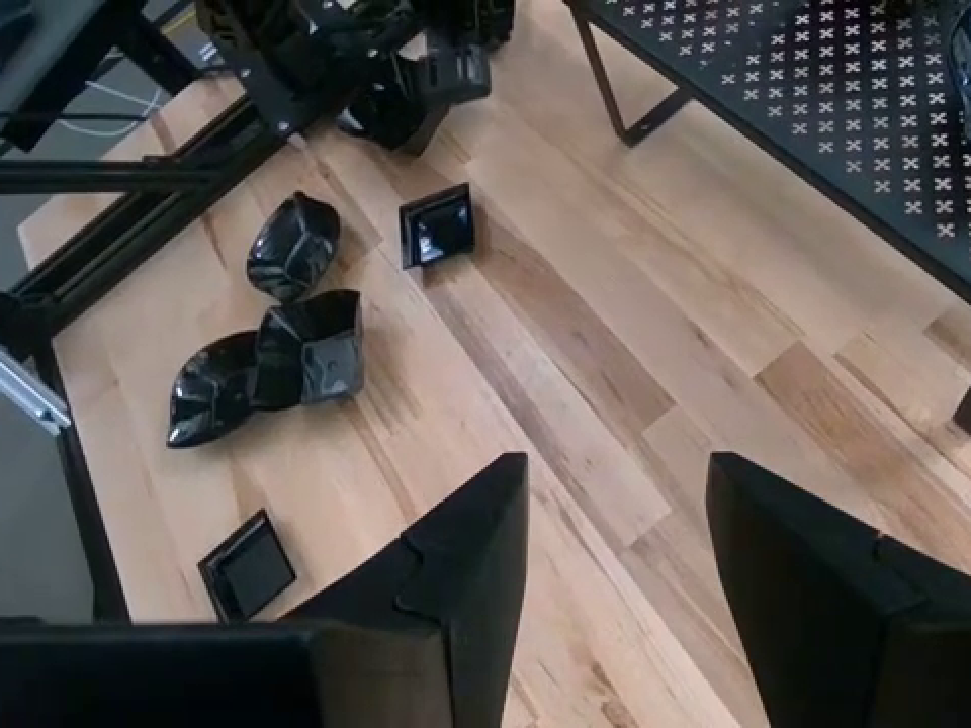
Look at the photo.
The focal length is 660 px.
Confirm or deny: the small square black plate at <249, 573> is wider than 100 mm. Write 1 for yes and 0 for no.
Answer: 0
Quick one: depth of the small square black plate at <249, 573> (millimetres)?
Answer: 452 mm
